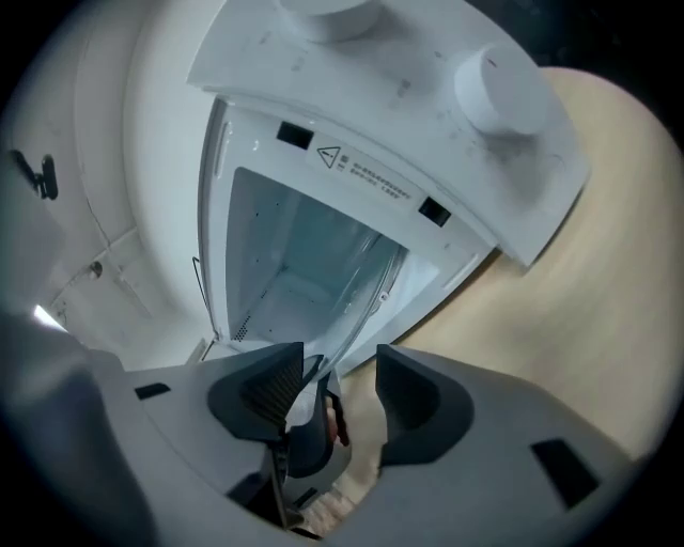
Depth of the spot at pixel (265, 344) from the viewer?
about 273 millimetres

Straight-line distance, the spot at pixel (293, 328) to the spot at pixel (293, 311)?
about 46 millimetres

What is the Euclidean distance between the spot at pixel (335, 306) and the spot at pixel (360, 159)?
about 367 millimetres

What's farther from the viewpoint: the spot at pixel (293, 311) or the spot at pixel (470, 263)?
the spot at pixel (293, 311)

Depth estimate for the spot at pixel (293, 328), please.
about 336 millimetres

